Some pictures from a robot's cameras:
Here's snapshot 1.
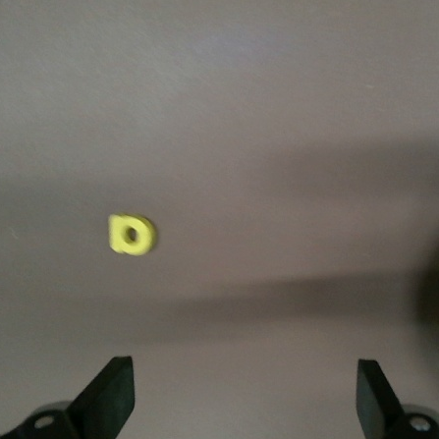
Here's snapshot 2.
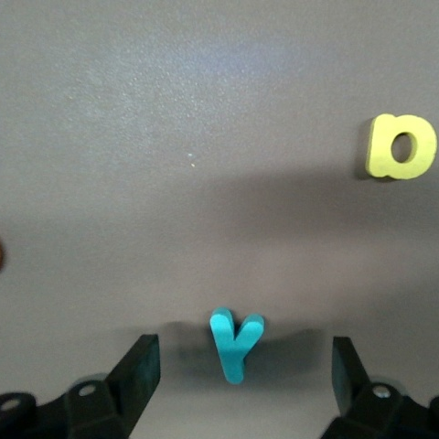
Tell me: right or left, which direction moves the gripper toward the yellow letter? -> right
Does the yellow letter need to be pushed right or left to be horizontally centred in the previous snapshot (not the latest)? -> right
